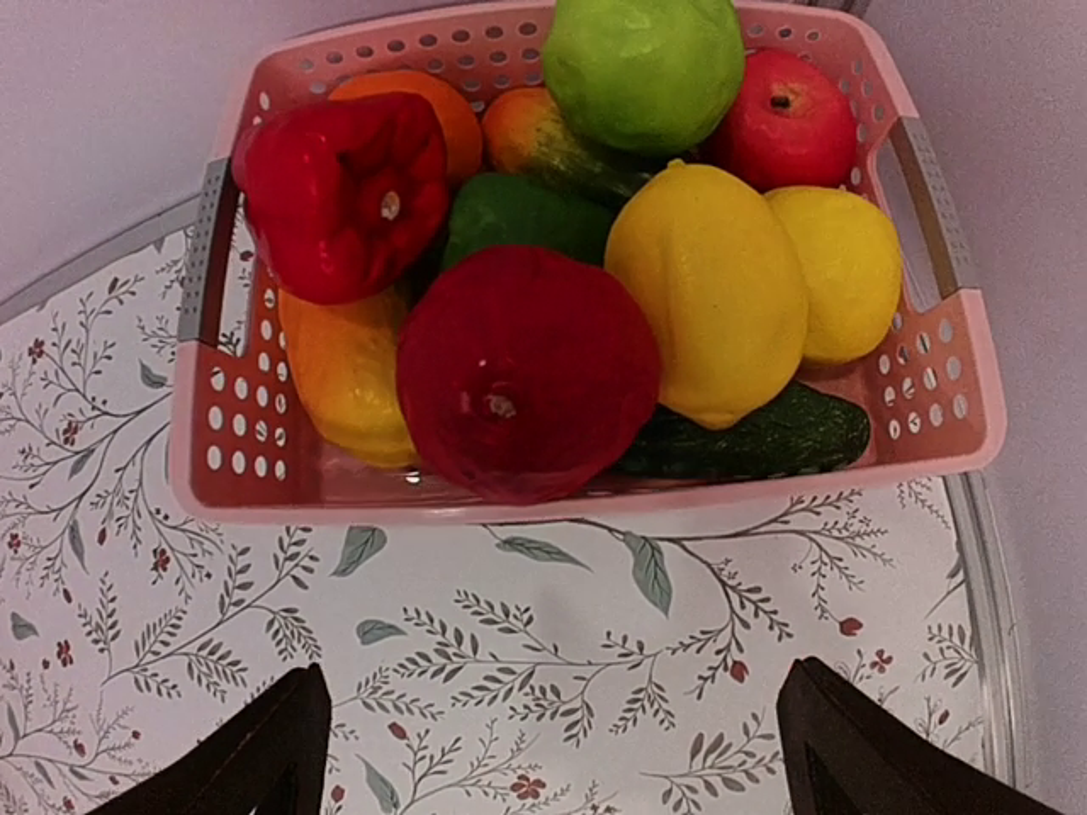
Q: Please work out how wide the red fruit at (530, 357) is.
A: 6.3 centimeters
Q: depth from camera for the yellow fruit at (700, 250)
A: 15.3 centimeters
